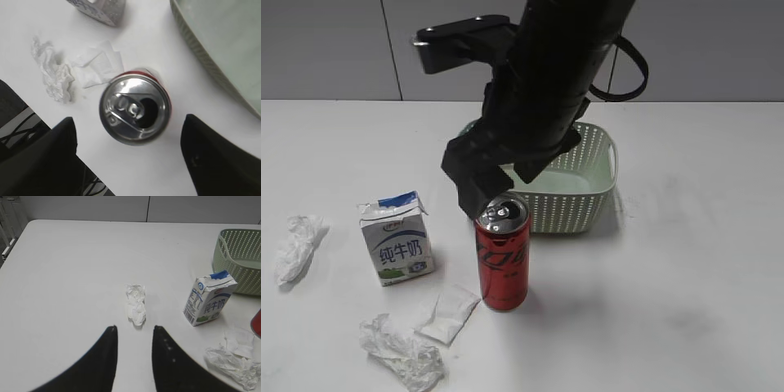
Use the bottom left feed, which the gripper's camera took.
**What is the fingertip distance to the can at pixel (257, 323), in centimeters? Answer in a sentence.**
From the end effector fingertips to the can at pixel (257, 323) it is 35.1 cm.

